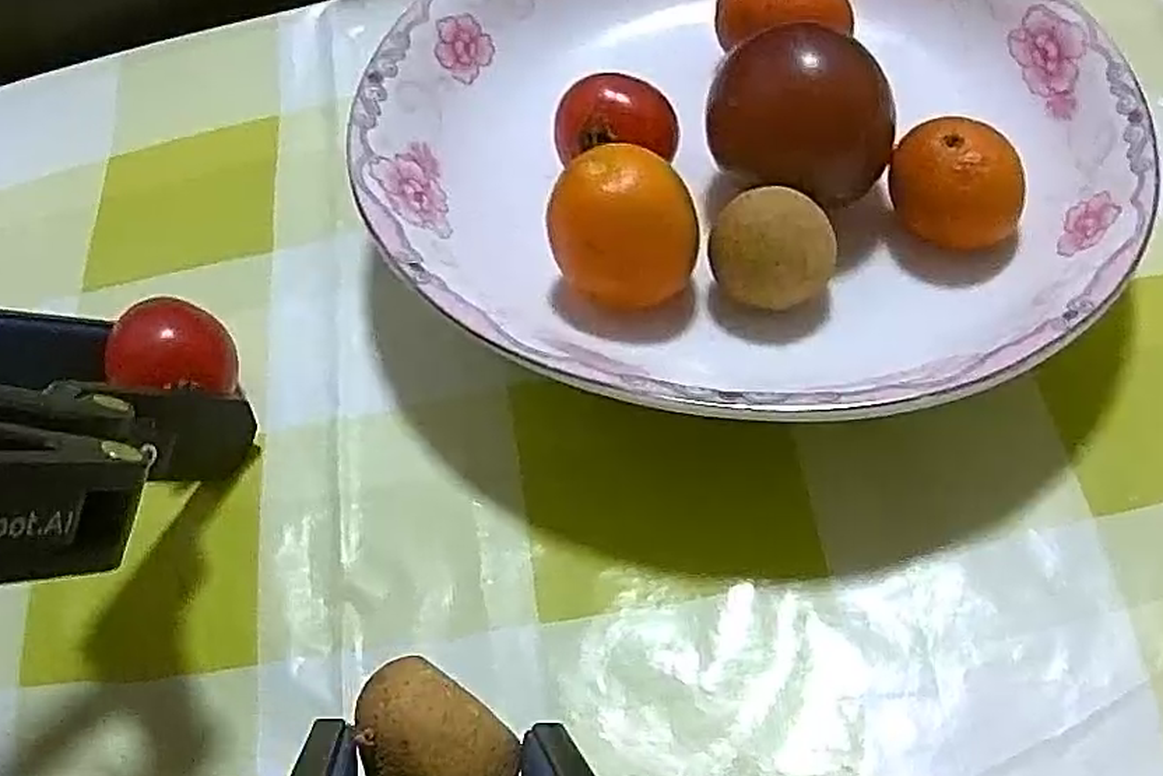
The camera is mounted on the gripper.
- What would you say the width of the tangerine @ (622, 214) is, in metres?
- Somewhere near 0.030 m.
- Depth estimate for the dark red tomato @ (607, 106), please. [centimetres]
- 21.3 cm, roughly.
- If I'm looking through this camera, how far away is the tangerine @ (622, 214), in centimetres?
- It's about 19.5 cm away.
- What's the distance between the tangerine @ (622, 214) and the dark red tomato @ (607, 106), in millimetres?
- I'd say 35 mm.
